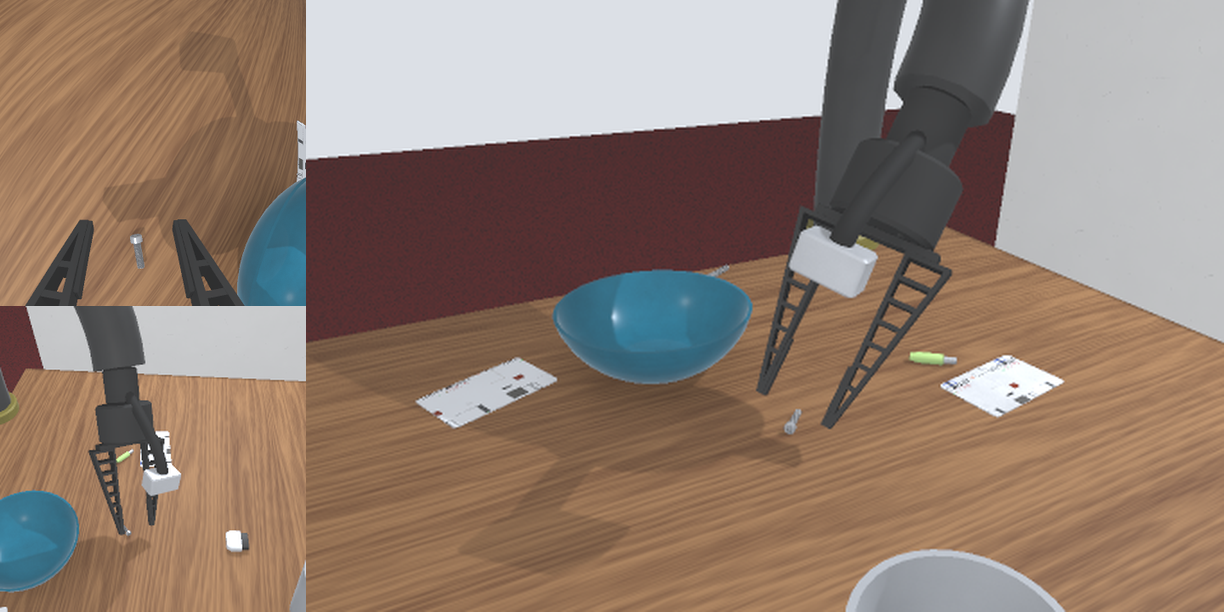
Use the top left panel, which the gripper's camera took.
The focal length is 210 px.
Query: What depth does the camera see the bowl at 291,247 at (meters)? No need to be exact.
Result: 0.17 meters
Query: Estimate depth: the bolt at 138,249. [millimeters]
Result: 121 millimeters
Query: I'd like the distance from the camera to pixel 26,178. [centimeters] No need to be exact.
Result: 11 centimeters
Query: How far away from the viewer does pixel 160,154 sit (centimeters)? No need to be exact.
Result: 14 centimeters
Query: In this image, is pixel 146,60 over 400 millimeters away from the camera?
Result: No
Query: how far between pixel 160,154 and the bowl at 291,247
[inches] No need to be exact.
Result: 7 inches
